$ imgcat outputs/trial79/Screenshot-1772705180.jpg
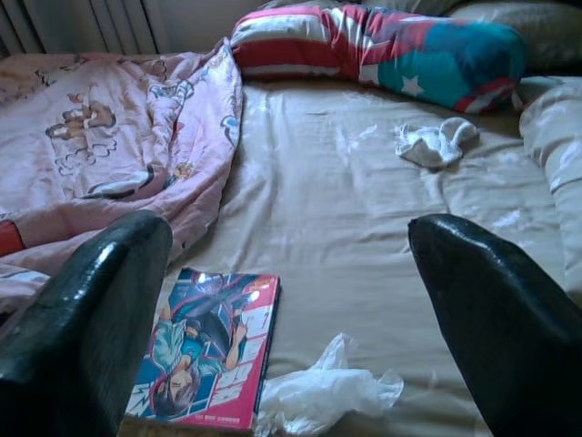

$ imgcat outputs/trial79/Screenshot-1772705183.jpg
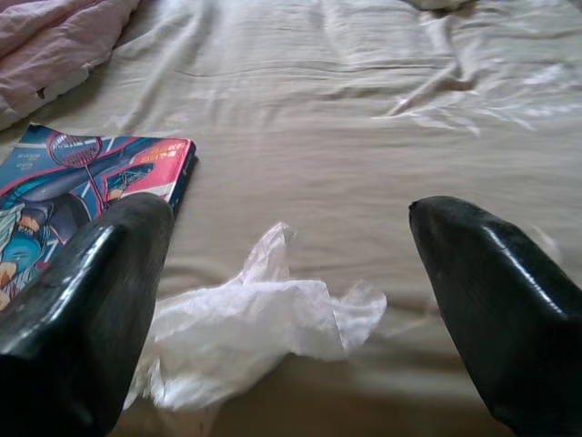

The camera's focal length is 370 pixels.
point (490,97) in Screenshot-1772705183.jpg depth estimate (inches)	16.0
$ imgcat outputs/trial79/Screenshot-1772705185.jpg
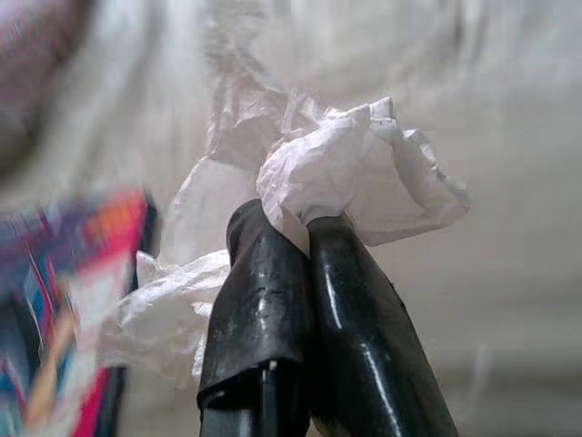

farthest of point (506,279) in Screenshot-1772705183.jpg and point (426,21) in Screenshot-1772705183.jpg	point (426,21) in Screenshot-1772705183.jpg
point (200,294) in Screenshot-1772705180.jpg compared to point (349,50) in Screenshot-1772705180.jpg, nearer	point (200,294) in Screenshot-1772705180.jpg
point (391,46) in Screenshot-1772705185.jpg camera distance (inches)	12.9
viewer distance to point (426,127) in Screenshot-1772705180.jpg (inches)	34.6
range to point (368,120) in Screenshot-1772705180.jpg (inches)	36.5
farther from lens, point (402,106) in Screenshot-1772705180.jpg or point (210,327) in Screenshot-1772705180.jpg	point (402,106) in Screenshot-1772705180.jpg
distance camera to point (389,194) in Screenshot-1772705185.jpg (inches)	3.6
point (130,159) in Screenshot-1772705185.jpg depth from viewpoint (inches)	11.6
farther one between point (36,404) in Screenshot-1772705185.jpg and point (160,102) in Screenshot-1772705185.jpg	point (160,102) in Screenshot-1772705185.jpg
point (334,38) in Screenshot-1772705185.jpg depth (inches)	13.6
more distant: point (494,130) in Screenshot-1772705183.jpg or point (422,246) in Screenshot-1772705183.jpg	point (494,130) in Screenshot-1772705183.jpg
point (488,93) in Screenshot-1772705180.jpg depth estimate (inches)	34.0
